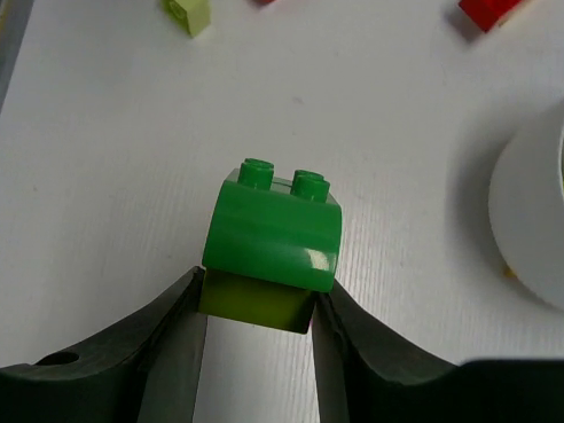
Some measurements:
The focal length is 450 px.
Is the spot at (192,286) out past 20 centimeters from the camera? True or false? false
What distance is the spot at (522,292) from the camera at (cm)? ~31.3 centimeters
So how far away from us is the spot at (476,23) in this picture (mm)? ~336 millimeters
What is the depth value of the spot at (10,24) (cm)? ~32.9 centimeters
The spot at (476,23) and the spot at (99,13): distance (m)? ~0.279 meters
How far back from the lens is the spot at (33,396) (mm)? ~44 millimeters
